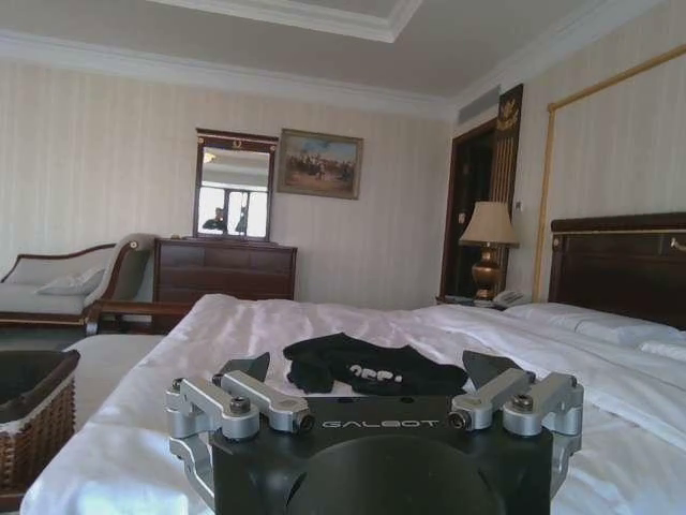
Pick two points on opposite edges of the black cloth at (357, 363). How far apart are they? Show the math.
Actual size ≈ 38.7 cm
Endpoints: (291, 361), (457, 367)
Apparent size = √((457 - 291)² + (367 - 361)²) = 166 px
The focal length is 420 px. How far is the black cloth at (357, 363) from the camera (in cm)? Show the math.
Depth = focal length × actual size / apparent size = 420 × 38.7 / 166 = 97.9 cm
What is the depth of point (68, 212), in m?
3.571
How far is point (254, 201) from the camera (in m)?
3.870
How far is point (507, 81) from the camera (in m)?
3.358
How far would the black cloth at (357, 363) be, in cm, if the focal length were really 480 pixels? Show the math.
Depth = focal length × actual size / apparent size = 480 × 38.7 / 166 = 111.9 cm
